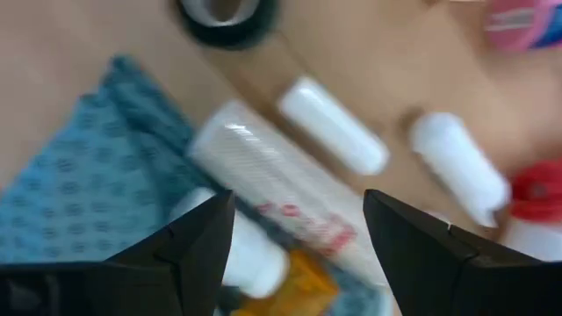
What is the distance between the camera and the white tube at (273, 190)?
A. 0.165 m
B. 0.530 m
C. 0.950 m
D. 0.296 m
A. 0.165 m

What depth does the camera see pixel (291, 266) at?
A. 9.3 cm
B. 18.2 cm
B. 18.2 cm

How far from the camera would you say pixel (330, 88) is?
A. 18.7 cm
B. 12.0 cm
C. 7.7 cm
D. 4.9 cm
A. 18.7 cm

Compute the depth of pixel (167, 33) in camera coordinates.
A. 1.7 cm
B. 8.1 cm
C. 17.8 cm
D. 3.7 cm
C. 17.8 cm

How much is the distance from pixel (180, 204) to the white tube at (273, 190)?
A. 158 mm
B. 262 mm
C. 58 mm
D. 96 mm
C. 58 mm

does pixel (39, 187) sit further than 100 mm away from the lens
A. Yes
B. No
A. Yes

